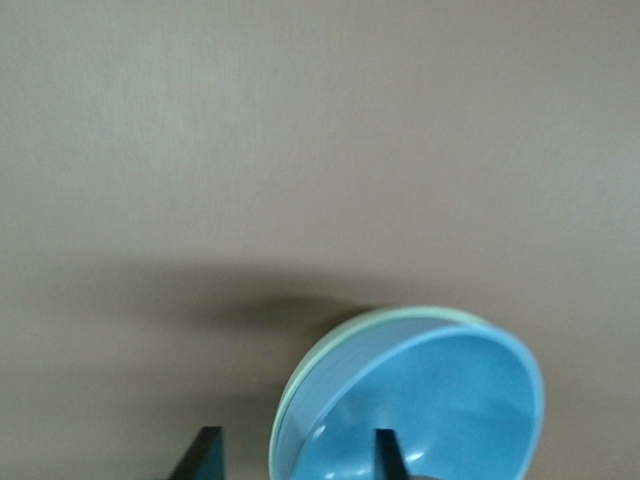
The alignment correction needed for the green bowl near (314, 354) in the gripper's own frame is 0 cm to the right and 2 cm up.
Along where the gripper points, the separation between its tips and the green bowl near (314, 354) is 5 cm.
